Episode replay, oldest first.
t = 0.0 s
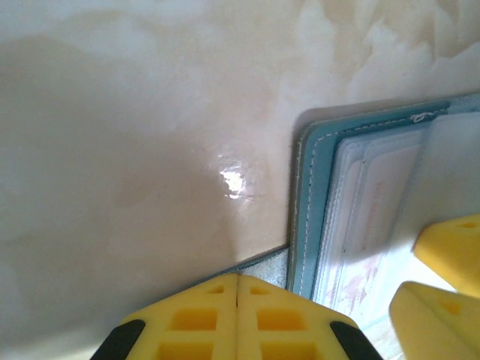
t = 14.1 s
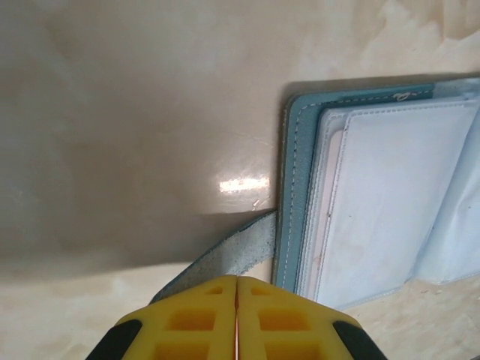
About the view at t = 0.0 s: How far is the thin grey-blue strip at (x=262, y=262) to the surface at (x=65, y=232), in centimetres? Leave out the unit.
5.7
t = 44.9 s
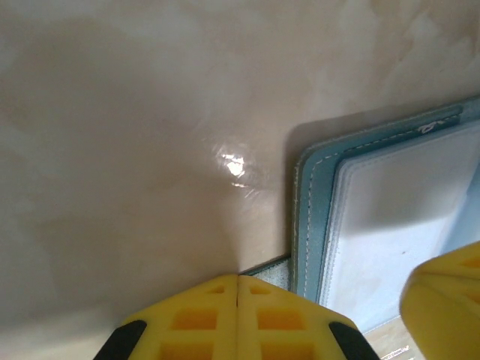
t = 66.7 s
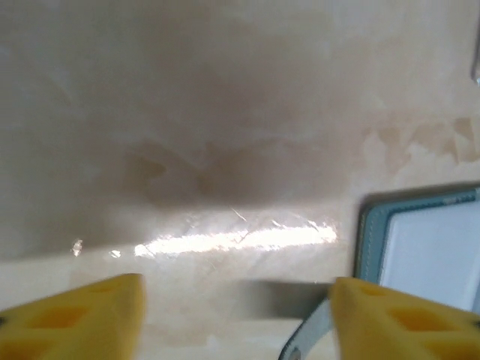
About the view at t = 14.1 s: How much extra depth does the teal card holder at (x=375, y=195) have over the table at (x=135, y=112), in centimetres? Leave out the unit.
3.4
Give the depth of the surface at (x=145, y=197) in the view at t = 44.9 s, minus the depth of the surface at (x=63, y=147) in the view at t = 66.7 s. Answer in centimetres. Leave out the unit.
-2.8
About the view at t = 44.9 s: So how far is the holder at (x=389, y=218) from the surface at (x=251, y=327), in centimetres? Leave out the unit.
6.0
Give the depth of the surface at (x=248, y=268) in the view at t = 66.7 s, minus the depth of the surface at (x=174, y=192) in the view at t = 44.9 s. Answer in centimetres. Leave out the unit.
5.7
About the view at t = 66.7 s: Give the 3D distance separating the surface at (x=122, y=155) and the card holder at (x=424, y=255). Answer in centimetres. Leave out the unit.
13.8
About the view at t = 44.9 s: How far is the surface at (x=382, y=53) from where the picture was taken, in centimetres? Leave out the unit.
7.2
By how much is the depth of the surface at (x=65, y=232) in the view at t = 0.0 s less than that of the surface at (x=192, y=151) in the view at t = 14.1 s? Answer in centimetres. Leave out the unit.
2.2
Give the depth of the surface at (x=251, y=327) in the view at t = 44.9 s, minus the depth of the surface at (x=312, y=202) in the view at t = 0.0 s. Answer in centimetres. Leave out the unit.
-2.3
